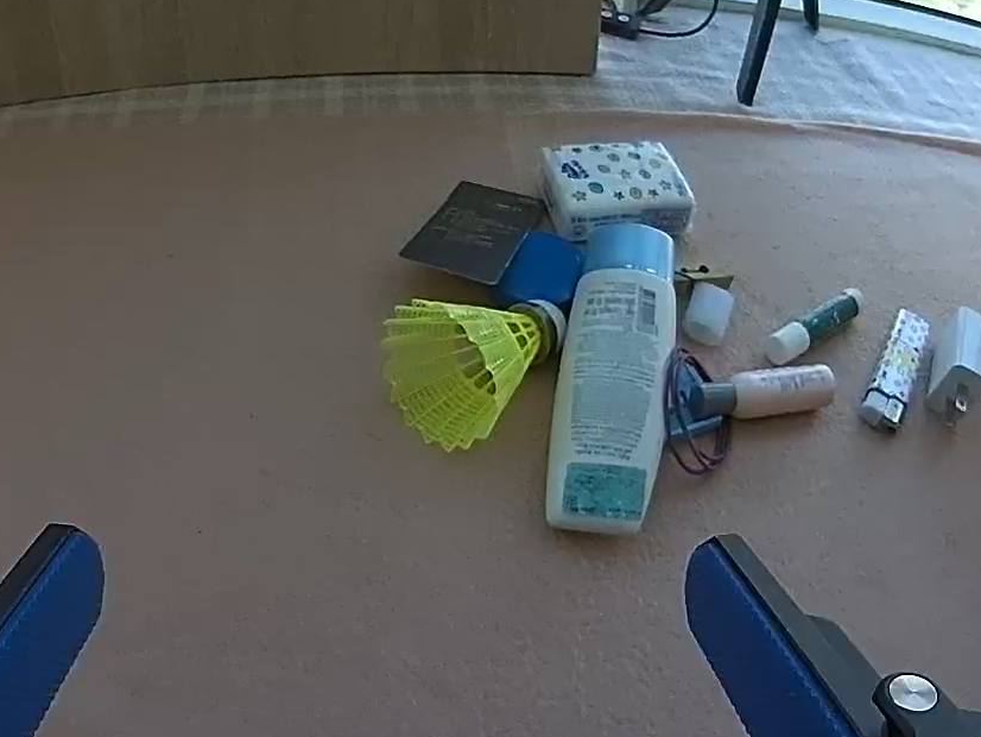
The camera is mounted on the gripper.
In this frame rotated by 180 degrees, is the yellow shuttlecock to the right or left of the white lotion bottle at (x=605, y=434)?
Right
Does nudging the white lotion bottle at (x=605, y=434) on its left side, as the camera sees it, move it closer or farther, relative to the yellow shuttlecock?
Farther
